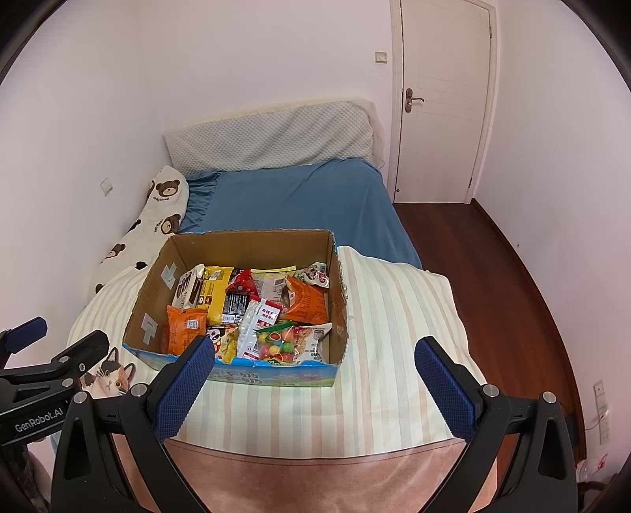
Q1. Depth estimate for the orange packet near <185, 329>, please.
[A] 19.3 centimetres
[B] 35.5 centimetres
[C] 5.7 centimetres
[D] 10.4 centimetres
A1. B

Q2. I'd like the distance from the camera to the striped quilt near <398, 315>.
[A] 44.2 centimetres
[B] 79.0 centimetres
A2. A

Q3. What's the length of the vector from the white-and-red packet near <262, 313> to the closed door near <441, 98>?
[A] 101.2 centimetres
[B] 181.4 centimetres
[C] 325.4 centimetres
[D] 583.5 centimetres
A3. B

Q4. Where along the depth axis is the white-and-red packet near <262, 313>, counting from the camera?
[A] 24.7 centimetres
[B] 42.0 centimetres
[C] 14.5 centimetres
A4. B

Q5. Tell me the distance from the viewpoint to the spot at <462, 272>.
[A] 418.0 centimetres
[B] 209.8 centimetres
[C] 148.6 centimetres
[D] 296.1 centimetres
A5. C

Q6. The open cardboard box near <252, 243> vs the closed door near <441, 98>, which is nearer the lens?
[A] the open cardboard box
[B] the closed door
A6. A

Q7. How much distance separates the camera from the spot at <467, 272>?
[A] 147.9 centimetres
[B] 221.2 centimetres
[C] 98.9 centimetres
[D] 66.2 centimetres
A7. A

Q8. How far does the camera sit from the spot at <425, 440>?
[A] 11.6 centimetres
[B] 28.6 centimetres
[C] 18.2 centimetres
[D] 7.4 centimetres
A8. B

